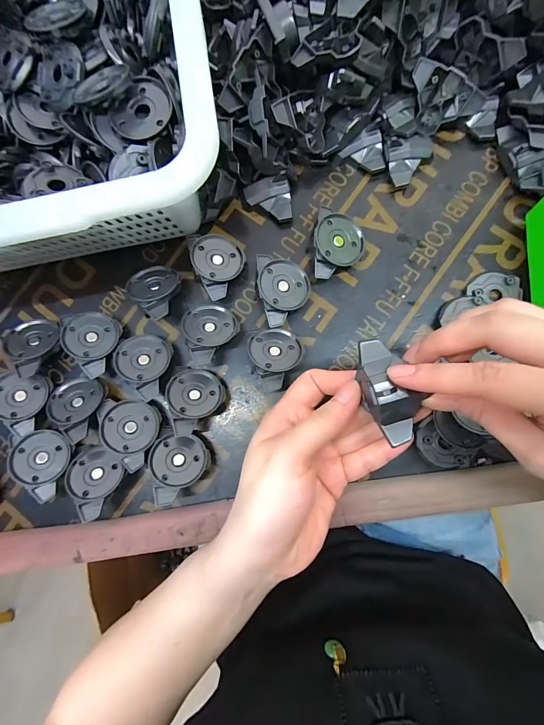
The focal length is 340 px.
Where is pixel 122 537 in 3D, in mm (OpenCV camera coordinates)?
(-119, 139, 270)

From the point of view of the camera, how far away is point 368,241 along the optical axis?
0.288 meters

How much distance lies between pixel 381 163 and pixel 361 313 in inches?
5.15

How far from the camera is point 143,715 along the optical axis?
9.05 inches

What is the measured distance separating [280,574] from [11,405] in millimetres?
247

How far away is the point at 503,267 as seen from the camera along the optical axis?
0.905ft

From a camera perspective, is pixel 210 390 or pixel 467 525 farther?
pixel 467 525

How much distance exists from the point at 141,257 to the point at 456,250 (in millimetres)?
270

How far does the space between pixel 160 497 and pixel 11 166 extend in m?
0.279

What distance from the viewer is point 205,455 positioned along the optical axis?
267mm

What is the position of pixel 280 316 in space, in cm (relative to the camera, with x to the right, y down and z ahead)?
(0.7, -3.7, 27.1)

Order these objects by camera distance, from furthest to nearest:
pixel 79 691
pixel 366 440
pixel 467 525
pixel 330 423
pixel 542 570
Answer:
pixel 542 570 > pixel 467 525 > pixel 79 691 > pixel 366 440 > pixel 330 423

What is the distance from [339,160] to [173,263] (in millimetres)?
170

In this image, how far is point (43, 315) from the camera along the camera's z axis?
0.991 ft

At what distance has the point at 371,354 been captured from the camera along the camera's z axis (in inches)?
7.68

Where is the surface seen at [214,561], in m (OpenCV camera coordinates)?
(-0.032, 0.110, 0.188)

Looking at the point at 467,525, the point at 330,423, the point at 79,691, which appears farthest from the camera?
the point at 467,525

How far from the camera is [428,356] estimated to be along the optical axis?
0.183m

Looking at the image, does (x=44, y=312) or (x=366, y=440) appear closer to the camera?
(x=366, y=440)

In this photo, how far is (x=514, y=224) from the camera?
27.8 cm

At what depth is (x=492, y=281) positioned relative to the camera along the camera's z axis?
27.0 cm

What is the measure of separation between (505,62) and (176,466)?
39.1 centimetres

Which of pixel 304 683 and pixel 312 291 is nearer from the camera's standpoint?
pixel 304 683
